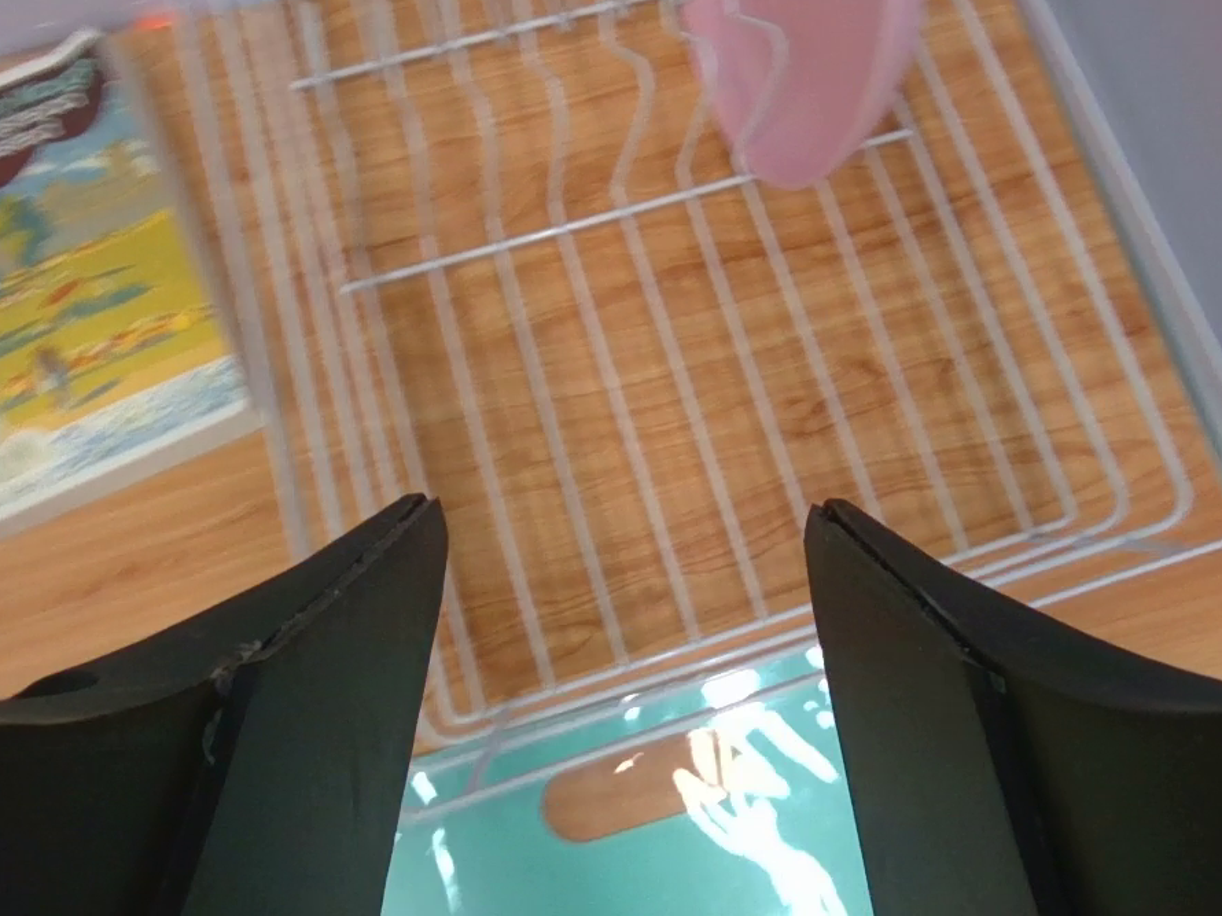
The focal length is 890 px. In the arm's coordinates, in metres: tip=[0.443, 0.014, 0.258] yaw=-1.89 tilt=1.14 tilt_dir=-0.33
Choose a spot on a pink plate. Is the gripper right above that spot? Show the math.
Pink plate: at (795, 41)
Spot straight below the gripper: (610, 598)
Error right in the picture ≈ 0.070 m
Error up in the picture ≈ 0.202 m
Picture right, in the arm's axes = (cos(yaw), sin(yaw)) = (cos(-1.89), sin(-1.89)) = (-0.314, -0.949)
Picture up, in the arm's axes = (-sin(yaw), cos(yaw)) = (0.949, -0.314)
Move = error right · picture right + error up · picture up = 0.070 · (-0.314, -0.949) + 0.202 · (0.949, -0.314) = (0.170, -0.130) m
Target = tip + move = (0.443, 0.014) + (0.170, -0.130) = (0.613, -0.116) m
Length of the move = √(0.170² + (-0.130)²) = 0.214 m
Lined up (within 0.02 m)? 0.214 ≥ 0.02, so no
